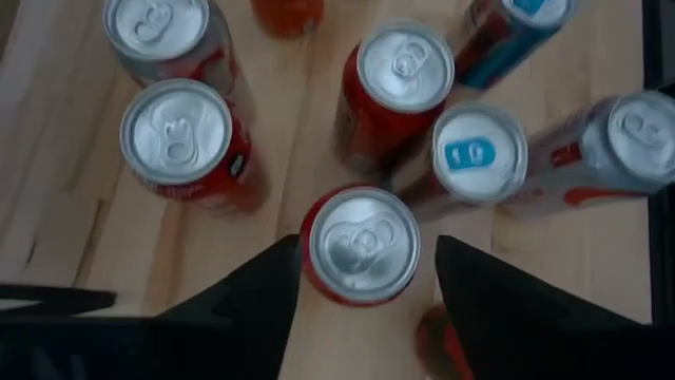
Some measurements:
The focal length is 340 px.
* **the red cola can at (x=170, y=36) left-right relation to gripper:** Left
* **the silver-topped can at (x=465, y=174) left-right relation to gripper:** Right
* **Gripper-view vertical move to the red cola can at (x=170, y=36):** Up
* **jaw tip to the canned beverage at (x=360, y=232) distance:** 0.054 m
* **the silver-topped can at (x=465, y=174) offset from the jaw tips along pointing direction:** 0.063 m
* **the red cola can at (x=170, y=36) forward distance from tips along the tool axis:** 0.099 m
